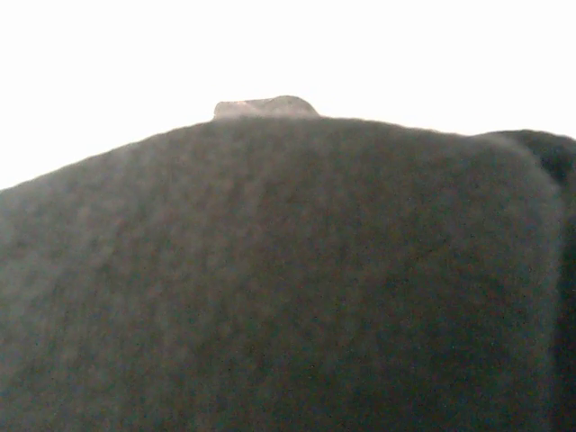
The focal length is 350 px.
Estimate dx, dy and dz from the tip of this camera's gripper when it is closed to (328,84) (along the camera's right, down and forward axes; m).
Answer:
(0.045, -0.192, 0.320)

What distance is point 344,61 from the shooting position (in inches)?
15.73

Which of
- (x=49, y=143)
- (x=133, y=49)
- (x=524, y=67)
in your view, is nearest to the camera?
(x=524, y=67)

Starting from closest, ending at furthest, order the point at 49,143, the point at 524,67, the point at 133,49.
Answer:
the point at 524,67
the point at 133,49
the point at 49,143

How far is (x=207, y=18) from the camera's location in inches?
15.74

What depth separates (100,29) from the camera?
42.3cm

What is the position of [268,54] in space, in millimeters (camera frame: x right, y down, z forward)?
(-24, -189, 408)

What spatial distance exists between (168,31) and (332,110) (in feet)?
0.707

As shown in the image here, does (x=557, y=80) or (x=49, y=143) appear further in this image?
(x=49, y=143)

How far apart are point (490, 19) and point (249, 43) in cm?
25.8

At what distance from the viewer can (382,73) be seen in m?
0.399

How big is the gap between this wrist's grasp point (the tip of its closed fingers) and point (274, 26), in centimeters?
39.0

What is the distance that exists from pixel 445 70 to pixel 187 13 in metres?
0.299

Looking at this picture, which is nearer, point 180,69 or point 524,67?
point 524,67

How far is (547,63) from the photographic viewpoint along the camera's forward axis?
14.55 inches

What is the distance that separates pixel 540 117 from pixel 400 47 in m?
0.179

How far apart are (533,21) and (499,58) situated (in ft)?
0.136

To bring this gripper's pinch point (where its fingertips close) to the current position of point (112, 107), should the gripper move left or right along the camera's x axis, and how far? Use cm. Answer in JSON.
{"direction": "left", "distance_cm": 23.8}

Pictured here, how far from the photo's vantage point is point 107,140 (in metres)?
0.493

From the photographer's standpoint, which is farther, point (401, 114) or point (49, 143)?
point (49, 143)

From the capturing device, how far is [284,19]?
1.274 feet

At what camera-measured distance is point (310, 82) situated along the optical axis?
0.416 meters

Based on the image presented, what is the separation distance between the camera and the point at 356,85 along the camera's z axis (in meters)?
0.410

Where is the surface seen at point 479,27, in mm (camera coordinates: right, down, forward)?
(199, -198, 364)

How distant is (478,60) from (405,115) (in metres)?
0.092

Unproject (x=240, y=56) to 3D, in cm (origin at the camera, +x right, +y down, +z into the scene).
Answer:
(-5.7, -18.9, 41.4)
